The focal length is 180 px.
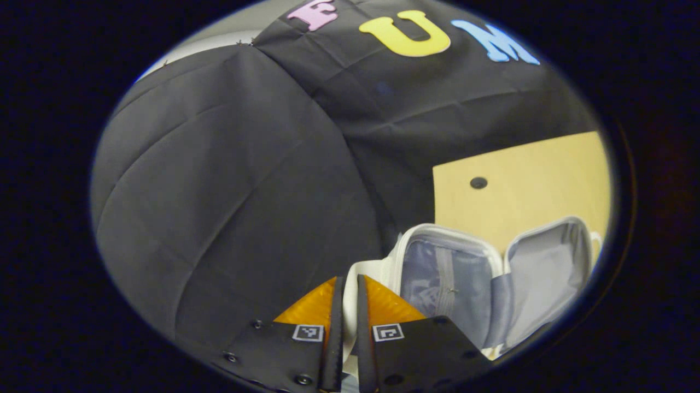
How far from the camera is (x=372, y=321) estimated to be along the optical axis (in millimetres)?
79

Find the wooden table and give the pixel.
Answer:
(525, 180)

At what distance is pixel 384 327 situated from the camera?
0.068m

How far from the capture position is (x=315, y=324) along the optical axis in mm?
75

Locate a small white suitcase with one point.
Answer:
(448, 272)
